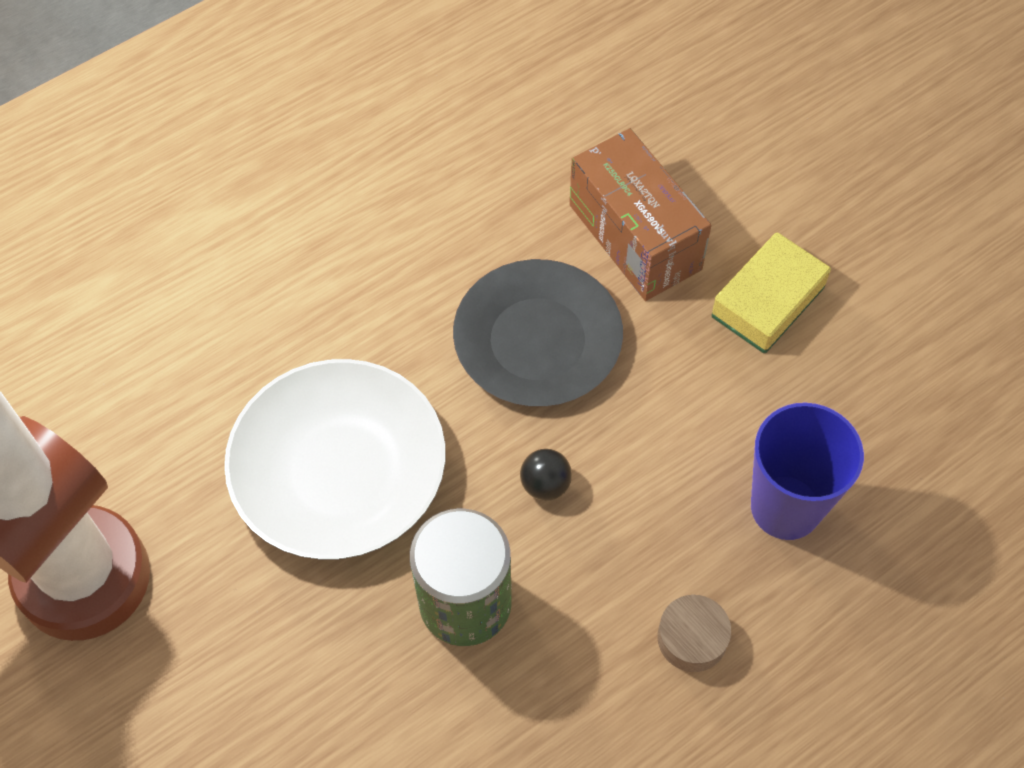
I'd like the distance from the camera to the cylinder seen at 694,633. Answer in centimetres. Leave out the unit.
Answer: 109.1
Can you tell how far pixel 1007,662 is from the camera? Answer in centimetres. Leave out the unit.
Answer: 110.3
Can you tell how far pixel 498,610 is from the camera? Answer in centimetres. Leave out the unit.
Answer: 106.9
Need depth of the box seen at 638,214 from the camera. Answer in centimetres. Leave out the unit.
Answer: 121.6
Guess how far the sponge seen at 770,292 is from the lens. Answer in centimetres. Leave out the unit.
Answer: 122.5
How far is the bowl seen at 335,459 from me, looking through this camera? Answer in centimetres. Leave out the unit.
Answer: 118.5
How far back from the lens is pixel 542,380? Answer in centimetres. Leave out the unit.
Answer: 121.9
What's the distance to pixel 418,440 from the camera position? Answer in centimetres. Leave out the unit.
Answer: 118.0
